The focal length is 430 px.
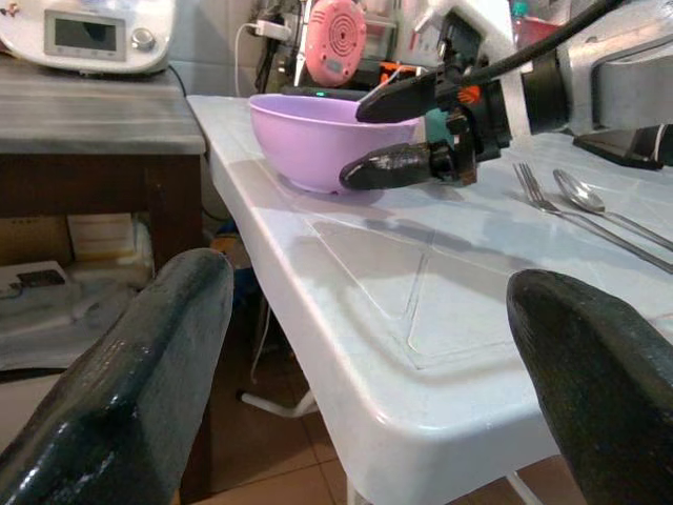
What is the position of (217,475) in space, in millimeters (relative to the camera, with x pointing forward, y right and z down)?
(865, -251, 462)

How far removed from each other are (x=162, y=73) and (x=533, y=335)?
0.958m

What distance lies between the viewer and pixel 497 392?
175 millimetres

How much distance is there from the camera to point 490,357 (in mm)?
194

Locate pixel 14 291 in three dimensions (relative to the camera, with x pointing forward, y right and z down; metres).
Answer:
(0.878, -0.677, 0.088)

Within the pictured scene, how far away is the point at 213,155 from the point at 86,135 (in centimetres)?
12.7

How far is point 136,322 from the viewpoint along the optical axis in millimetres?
67

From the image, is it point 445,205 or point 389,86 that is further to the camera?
point 445,205

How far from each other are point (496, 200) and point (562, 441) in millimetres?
348

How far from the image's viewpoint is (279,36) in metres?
0.852

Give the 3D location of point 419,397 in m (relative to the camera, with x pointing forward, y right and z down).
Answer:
(0.168, 0.031, 0.059)

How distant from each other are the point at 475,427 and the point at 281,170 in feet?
0.838

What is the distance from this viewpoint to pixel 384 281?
0.243 meters

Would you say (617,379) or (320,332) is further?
(320,332)

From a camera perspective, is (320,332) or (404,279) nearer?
(320,332)

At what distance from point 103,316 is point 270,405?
40.4 cm

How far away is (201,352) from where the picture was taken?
80 millimetres

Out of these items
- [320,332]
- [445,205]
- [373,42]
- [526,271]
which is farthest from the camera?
[373,42]

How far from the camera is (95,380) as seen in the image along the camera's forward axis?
0.190ft

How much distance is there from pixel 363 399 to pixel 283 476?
2.724 ft

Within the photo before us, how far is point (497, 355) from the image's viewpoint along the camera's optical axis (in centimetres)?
19.6

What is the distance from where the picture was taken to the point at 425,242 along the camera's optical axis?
11.65 inches

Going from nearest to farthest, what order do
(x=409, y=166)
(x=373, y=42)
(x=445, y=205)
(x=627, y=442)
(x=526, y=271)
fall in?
(x=627, y=442) → (x=526, y=271) → (x=409, y=166) → (x=445, y=205) → (x=373, y=42)
